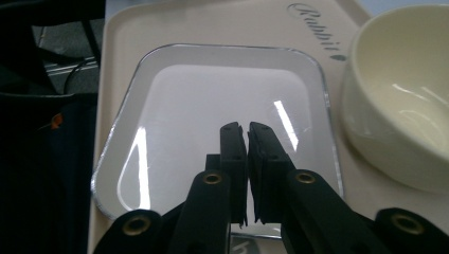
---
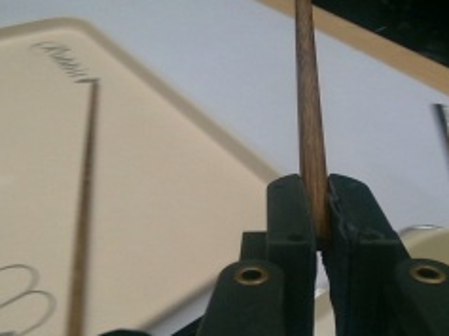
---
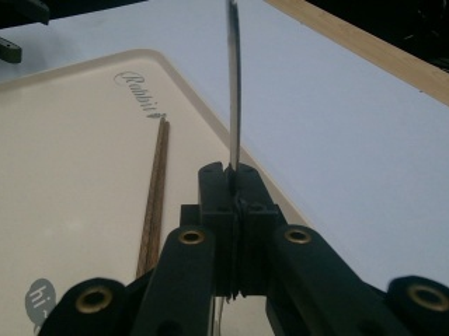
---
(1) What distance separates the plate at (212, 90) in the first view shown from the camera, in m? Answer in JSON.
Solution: {"value_m": 0.201}
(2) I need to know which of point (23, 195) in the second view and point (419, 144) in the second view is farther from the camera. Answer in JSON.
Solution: {"value": "point (419, 144) in the second view"}
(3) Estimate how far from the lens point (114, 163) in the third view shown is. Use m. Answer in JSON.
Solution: {"value_m": 0.263}
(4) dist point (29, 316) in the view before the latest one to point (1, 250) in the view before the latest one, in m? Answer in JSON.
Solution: {"value_m": 0.052}
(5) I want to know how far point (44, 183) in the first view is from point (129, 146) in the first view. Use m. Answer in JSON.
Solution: {"value_m": 0.118}
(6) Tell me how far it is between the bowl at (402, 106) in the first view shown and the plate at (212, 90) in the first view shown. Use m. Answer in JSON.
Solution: {"value_m": 0.156}
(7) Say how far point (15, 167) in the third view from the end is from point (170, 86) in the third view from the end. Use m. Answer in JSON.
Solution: {"value_m": 0.173}
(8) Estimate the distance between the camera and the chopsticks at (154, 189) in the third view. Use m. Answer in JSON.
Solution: {"value_m": 0.245}
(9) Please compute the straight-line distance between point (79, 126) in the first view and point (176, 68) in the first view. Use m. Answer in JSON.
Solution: {"value_m": 0.135}
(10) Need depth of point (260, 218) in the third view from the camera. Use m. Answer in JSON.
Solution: {"value_m": 0.076}
